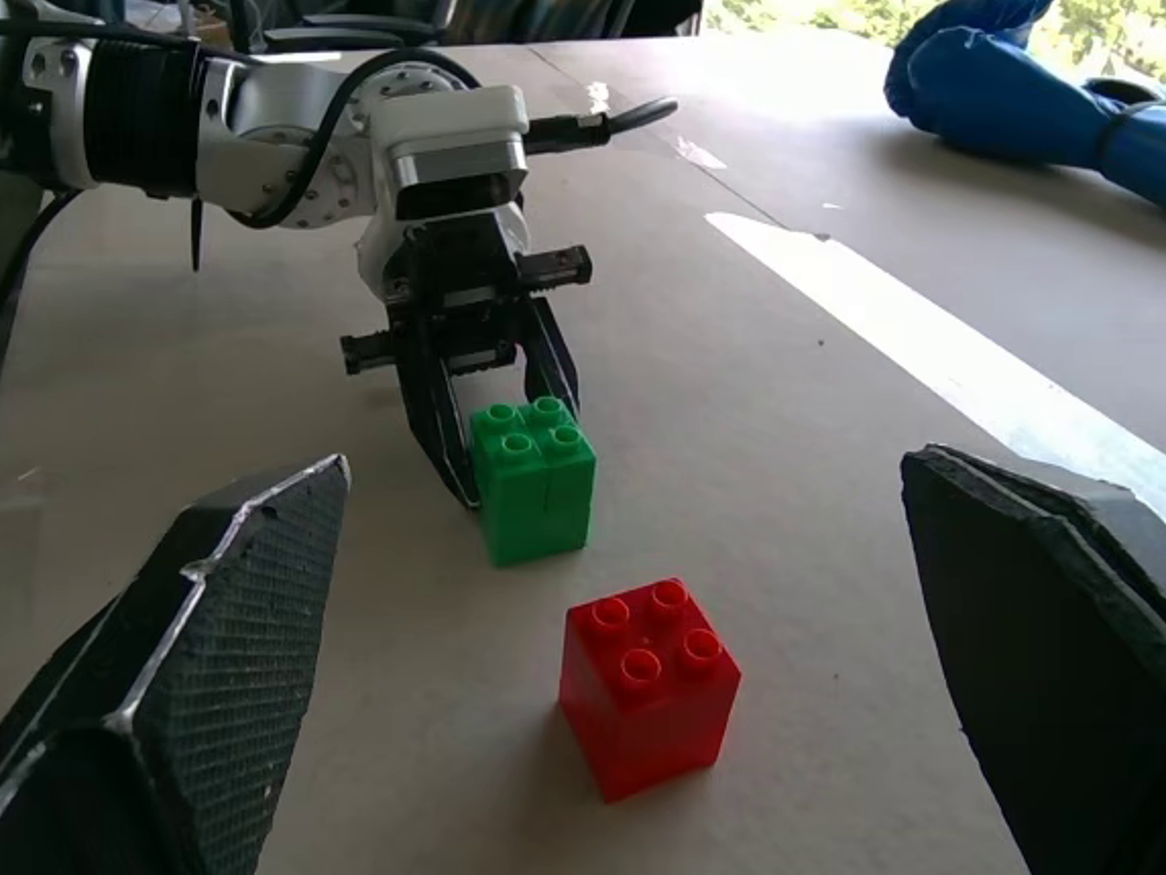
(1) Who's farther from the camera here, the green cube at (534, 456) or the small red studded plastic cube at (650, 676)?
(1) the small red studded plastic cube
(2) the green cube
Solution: 2
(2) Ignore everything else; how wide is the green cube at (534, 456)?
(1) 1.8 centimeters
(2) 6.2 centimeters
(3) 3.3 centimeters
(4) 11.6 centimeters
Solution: 3
